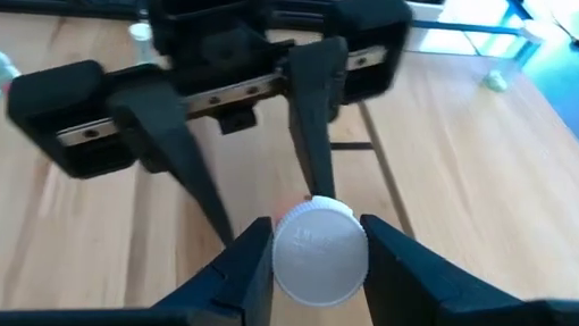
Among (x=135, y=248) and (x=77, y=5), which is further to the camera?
(x=77, y=5)

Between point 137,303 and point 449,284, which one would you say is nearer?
point 449,284

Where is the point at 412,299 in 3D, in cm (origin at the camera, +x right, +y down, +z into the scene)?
(2.3, 2.5, 6.8)

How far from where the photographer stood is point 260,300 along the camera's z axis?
0.08 m

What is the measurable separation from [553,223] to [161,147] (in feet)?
0.91

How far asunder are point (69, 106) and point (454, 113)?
0.29 metres

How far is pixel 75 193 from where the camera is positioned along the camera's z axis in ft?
1.22

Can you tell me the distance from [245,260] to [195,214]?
322 millimetres

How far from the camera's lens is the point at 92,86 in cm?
16.1

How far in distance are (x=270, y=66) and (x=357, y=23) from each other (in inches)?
1.87

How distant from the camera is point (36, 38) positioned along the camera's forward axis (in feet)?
1.63

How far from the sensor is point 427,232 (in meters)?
0.24

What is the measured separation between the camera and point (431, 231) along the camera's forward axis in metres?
0.25

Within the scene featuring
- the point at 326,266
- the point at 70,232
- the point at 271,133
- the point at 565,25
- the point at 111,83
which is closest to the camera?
the point at 326,266

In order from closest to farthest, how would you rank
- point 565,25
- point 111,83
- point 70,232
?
point 111,83, point 70,232, point 565,25

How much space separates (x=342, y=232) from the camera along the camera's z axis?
96 millimetres

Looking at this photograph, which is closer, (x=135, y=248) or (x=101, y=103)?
(x=101, y=103)

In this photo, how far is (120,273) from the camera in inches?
13.12

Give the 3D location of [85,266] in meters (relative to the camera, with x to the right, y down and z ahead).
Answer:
(-0.187, 0.095, 0.331)

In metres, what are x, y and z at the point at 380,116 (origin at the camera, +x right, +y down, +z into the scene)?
(0.075, -0.038, 0.306)

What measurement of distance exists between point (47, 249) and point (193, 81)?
268 millimetres

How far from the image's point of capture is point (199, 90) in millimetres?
174

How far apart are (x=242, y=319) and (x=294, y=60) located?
139mm
